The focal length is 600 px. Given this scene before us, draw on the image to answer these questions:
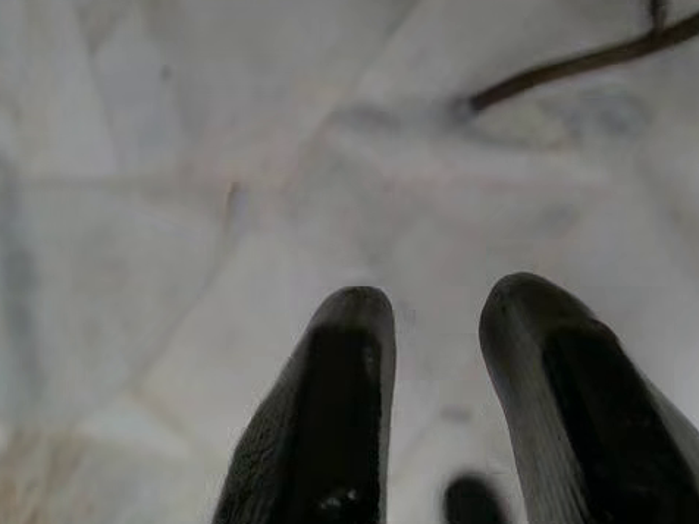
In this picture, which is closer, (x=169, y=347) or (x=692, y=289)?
(x=692, y=289)

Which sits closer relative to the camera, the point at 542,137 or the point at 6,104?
the point at 542,137

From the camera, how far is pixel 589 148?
0.697 metres

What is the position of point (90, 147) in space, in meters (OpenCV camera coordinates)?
(-0.352, -0.157, 0.834)

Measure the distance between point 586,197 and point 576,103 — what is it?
5.11 inches

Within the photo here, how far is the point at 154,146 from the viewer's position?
0.818 meters

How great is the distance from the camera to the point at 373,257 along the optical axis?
71.3cm

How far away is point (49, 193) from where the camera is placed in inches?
32.94

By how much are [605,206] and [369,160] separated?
29.3cm

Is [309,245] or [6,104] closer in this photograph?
[309,245]

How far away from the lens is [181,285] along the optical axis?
2.547 feet

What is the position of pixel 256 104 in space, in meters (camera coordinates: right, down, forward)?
(-0.124, -0.210, 0.803)

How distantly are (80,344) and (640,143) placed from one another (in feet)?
2.464

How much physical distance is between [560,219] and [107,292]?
0.583 meters

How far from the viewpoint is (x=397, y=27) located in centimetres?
79.5

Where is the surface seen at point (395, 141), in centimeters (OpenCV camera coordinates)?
(5.9, -15.4, 75.2)

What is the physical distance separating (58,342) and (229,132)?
1.166 ft

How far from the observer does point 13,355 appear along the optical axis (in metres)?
0.811

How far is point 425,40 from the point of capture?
2.576ft

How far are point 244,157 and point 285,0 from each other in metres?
0.231

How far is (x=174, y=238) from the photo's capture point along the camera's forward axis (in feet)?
2.598
